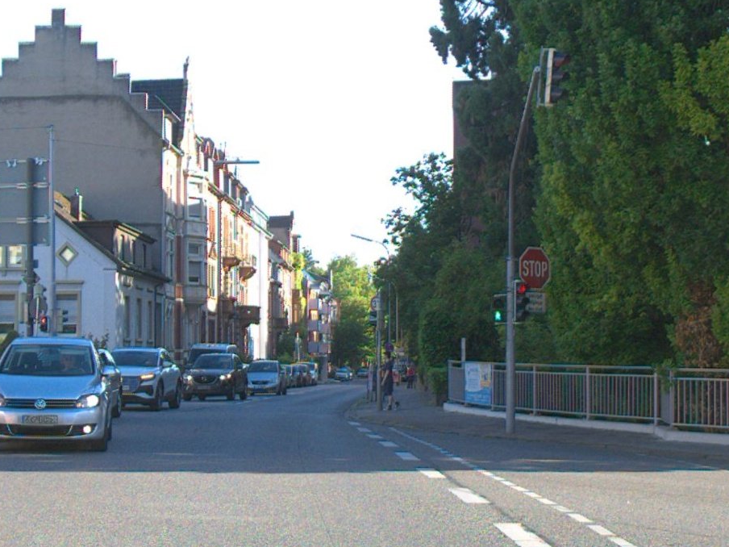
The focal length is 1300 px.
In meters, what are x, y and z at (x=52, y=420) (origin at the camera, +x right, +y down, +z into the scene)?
(-4.22, 1.90, 17.45)

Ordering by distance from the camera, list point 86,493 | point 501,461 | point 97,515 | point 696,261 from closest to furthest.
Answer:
point 97,515 < point 86,493 < point 501,461 < point 696,261

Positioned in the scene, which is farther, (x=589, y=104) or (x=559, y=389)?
(x=559, y=389)

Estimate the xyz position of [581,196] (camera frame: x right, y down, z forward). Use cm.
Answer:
(441, -148, 2667)

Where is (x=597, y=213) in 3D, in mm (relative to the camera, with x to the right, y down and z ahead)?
(4748, -1155, 26797)

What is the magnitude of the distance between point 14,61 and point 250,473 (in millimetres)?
64417

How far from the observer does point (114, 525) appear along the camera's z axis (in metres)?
10.6

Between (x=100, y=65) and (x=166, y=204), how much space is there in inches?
332

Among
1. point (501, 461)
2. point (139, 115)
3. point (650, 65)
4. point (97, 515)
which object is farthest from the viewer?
point (139, 115)

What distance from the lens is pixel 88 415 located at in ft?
57.3

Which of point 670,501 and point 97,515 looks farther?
point 670,501

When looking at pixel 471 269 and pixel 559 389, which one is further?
pixel 471 269

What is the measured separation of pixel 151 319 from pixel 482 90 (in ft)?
89.1

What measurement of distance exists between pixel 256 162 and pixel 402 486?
34.1 meters

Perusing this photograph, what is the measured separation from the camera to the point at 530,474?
15.9 m

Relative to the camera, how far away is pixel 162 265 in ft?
243

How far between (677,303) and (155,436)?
10.7 m

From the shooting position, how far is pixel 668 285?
86.3ft

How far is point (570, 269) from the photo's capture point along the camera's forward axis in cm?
2912

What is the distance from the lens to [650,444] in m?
24.1

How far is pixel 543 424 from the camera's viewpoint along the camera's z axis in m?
28.8

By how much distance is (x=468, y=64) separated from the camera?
171 feet

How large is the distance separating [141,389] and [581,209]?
12.7 meters
